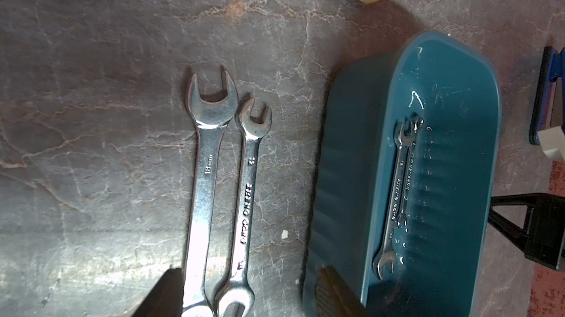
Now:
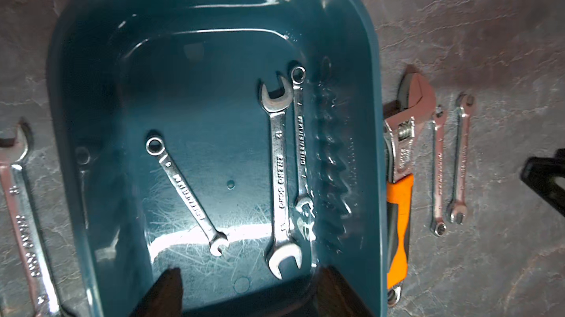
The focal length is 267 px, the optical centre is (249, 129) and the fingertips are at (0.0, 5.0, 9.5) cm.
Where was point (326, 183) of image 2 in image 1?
[421, 207]
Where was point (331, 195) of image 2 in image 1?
[426, 216]
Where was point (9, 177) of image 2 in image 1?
[250, 149]
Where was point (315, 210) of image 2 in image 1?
[407, 226]
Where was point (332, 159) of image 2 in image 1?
[429, 188]
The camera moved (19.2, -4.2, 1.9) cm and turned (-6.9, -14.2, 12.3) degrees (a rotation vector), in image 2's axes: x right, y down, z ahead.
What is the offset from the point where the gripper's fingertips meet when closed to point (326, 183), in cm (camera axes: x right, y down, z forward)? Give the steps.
In image 1: (421, 207)
Lens distortion: small
With the camera's turn undone = (421, 207) rotated by (6.9, 14.2, -12.3) degrees = (542, 133)
Disparity in x = 542 - 326 = 216 px
Pixels from centre = 542 - 249 = 293 px
Depth = (focal length * move right - pixels from centre * move ahead) / disparity = (267 * 19.2 - 293 * 1.9) / 216 = (5126.4 - 556.7) / 216 = 4569.7 / 216 = 21.2 cm
Right of the camera ≈ 6.1 cm
Down from the camera ≈ 4.0 cm
From the fingertips = (right, down, depth) - fingertips = (6.1, 4.0, 21.2) - (0.0, 5.0, 9.5) = (6.1, -1.0, 11.7) cm
Between the fingers? no
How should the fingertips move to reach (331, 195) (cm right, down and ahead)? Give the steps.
In image 1: (426, 216)
Lens distortion: small
With the camera's turn undone = (426, 216) rotated by (6.9, 14.2, -12.3) degrees = (551, 143)
Disparity in x = 551 - 331 = 220 px
Pixels from centre = 551 - 249 = 302 px
Depth = (focal length * move right - pixels from centre * move ahead) / disparity = (267 * 19.2 - 302 * 1.9) / 220 = (5126.4 - 573.8) / 220 = 4552.6 / 220 = 20.7 cm
Right of the camera ≈ 6.3 cm
Down from the camera ≈ 4.8 cm
From the fingertips = (right, down, depth) - fingertips = (6.3, 4.8, 20.7) - (0.0, 5.0, 9.5) = (6.3, -0.2, 11.2) cm
Between the fingers? no
